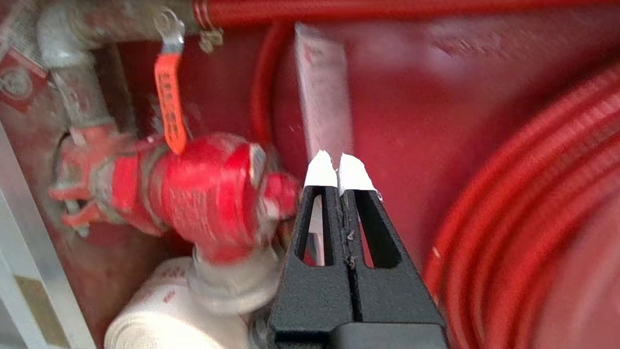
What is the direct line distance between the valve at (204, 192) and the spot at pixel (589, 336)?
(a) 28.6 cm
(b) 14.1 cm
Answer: a
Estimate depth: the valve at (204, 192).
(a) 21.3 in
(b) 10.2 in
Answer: b
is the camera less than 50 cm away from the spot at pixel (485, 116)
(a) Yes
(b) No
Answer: a
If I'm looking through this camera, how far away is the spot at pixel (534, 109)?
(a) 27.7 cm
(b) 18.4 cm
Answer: a
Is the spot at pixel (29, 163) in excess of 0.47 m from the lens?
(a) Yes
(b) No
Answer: b
